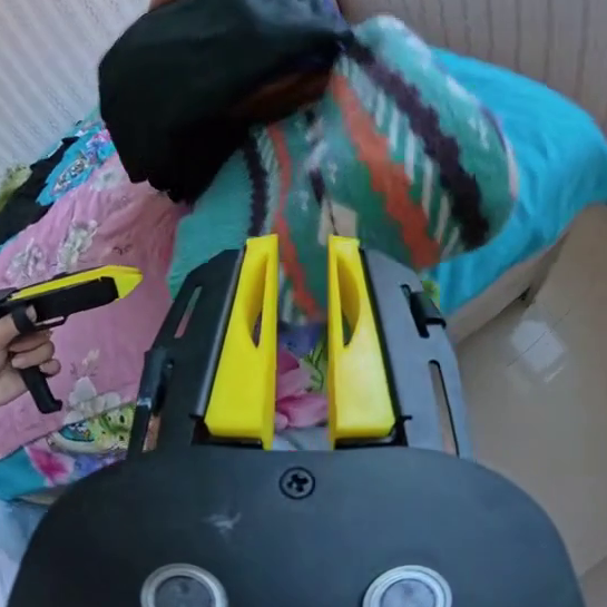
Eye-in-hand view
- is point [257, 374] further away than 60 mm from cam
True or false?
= true
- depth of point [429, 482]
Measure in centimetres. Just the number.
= 5.0
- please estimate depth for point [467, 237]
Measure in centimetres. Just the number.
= 24.1
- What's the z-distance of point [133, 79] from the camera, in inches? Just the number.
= 10.3
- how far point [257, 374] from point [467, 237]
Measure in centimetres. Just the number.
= 23.5
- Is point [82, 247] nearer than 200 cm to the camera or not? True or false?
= true
